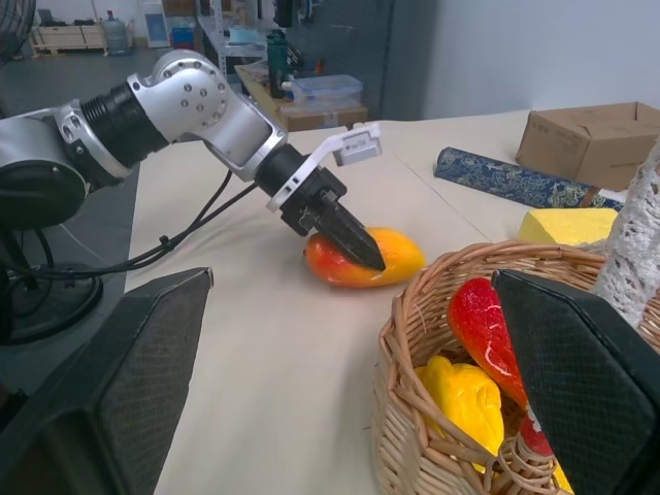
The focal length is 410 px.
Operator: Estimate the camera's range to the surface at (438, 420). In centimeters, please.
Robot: 16.9 cm
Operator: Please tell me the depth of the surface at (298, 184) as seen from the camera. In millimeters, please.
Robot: 336 mm
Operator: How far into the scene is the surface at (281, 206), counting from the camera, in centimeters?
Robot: 34.7 cm
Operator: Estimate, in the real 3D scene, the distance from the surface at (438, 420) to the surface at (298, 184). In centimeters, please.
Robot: 22.0 cm
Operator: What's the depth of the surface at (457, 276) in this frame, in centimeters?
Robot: 28.1 cm
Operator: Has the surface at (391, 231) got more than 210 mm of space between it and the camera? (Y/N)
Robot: Y
